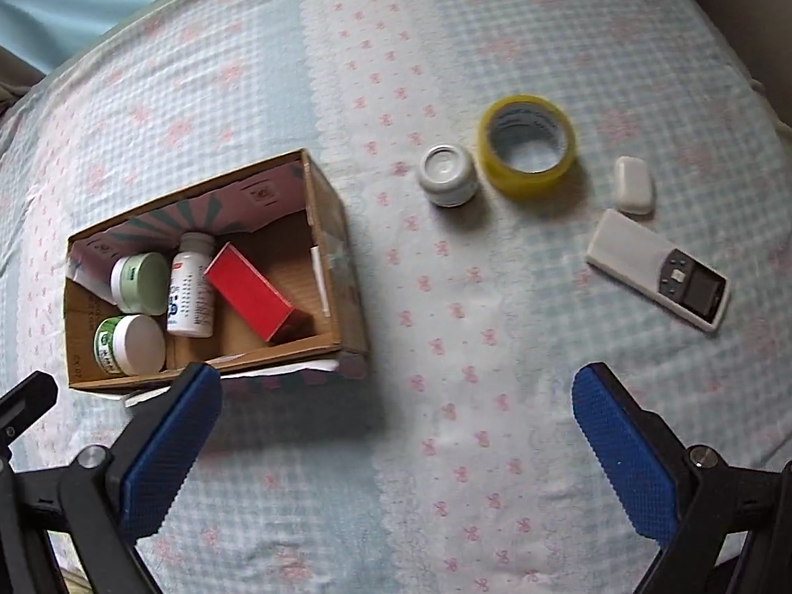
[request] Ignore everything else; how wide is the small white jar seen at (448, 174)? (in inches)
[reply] about 2.0in
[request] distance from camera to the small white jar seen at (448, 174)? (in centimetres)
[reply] about 36.6cm
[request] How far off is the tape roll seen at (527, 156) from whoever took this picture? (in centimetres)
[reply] about 40.3cm
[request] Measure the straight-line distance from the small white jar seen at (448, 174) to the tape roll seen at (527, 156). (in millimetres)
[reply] about 99mm
